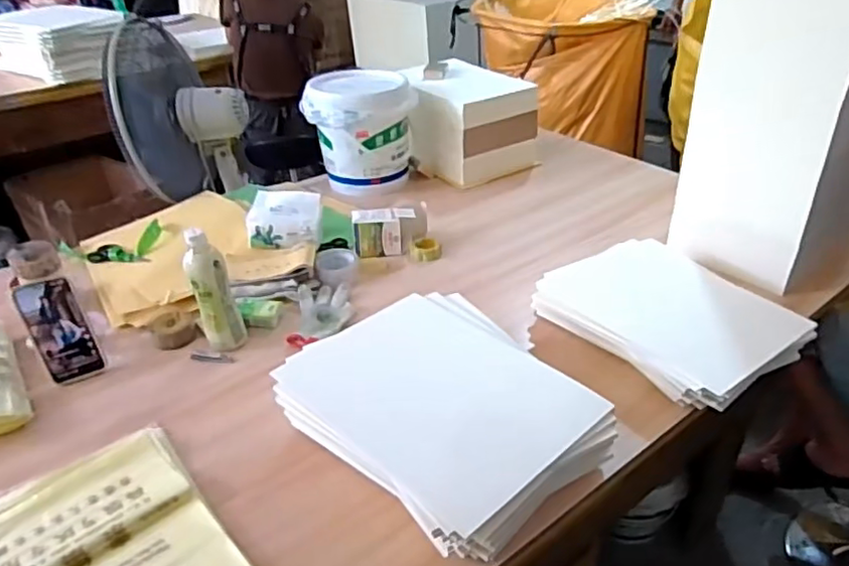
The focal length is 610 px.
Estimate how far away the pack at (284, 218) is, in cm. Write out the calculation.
Edge pixels: (246, 218), (321, 218)
Actual span ~ 16.0 cm
Span in the image = 321 - 246 = 75 px
Depth = focal length * actual span / span in the image = 610 * 16.0 / 75 = 130.1 cm
